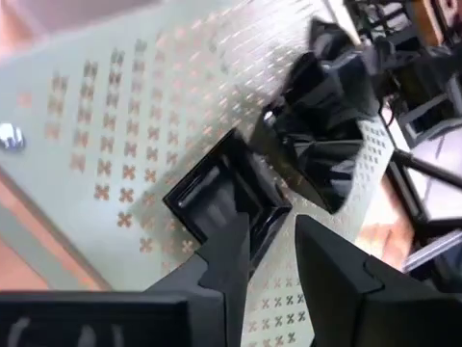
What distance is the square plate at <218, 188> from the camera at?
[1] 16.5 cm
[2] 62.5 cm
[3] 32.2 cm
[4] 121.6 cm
1
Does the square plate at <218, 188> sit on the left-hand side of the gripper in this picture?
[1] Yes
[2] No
1
